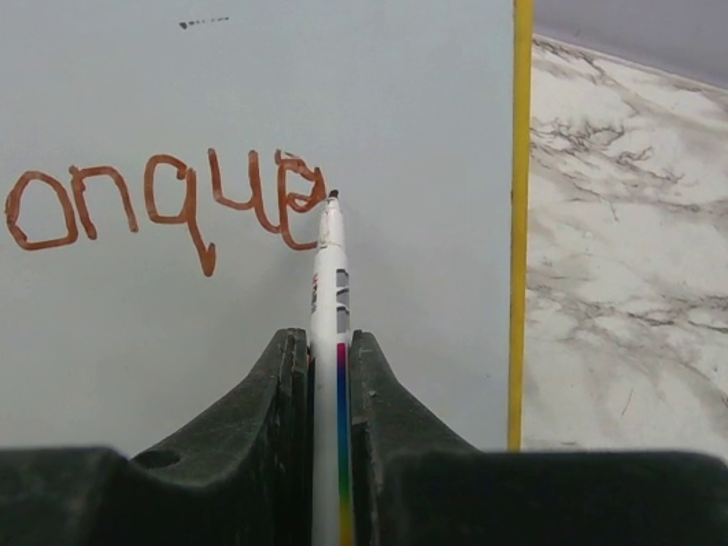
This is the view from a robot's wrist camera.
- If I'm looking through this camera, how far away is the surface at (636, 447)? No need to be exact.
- Close to 35cm.
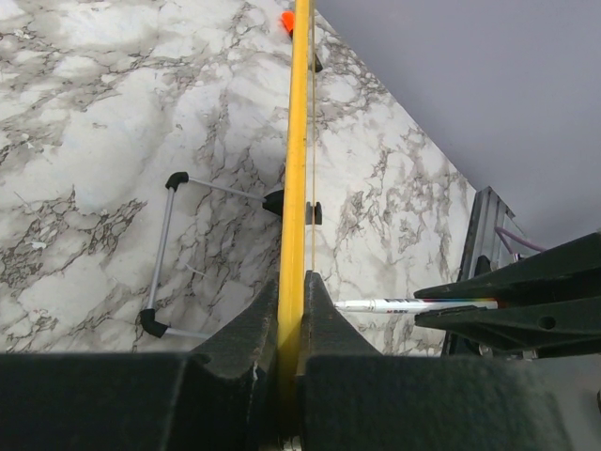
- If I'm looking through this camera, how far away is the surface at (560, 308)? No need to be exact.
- Close to 23cm.
